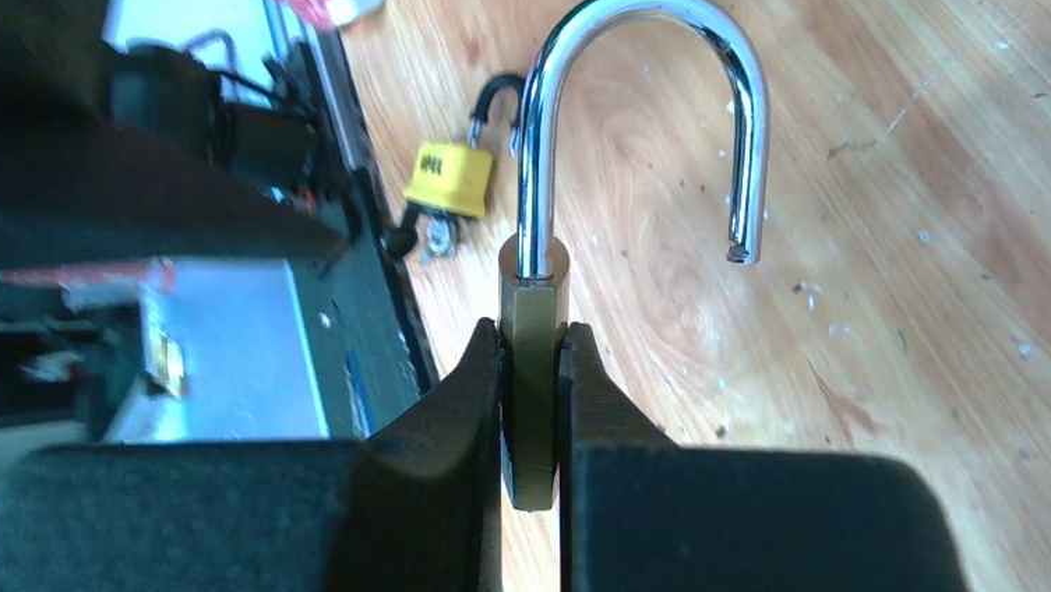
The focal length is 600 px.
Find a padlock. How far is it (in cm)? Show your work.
Location: (447, 190)
Edge pixels: (428, 239), (496, 76)
Apparent span = √((496 - 428)² + (239 - 76)²) = 177 px
Physical span ≈ 9.5 cm
Depth = focal length × physical span / apparent span = 600 × 9.5 / 177 = 32.2 cm
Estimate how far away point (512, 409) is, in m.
0.12
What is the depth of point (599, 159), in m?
0.27
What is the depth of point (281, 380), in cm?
49.4
